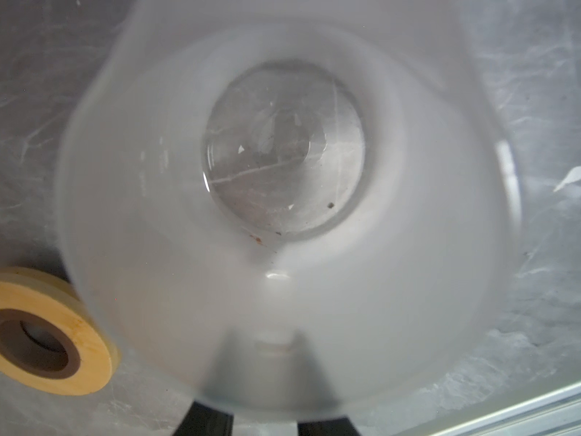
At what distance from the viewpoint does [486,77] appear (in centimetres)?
10.7

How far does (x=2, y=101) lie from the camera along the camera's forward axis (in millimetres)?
105

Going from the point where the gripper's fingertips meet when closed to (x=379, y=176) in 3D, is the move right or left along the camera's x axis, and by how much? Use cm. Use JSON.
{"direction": "right", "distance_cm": 5.3}

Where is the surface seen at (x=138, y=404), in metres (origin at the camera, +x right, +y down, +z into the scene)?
(-0.139, 0.159, 0.211)

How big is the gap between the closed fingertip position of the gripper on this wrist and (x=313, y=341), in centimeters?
3.3

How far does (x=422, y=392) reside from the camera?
0.192m

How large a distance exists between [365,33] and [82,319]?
195mm

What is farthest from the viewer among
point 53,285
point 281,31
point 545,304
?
point 545,304

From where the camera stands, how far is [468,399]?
195 millimetres

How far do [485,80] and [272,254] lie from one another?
0.385ft

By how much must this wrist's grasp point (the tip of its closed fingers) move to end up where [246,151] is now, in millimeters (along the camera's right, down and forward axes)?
(-11, -80, 23)

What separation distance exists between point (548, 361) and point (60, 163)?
0.312 meters

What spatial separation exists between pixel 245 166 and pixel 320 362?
9.2 centimetres

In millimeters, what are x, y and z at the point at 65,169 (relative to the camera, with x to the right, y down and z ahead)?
(-119, -24, 116)

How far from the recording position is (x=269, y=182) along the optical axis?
12.4cm

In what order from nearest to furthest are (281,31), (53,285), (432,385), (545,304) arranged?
(281,31) → (53,285) → (545,304) → (432,385)

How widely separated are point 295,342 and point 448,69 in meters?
0.126

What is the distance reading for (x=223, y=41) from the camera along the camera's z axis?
0.098 metres

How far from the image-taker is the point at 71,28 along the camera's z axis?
94mm

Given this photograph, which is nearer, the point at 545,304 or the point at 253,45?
the point at 253,45

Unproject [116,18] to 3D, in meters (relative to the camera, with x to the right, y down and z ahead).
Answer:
(-0.073, -0.078, 0.093)

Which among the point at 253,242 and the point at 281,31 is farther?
the point at 253,242

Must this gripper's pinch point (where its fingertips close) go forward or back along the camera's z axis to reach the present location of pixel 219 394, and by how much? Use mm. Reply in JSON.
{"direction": "back", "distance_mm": 26}

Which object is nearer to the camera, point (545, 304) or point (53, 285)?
point (53, 285)

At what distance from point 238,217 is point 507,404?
0.771ft

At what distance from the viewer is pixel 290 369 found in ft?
0.343

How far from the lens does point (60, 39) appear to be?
95 mm
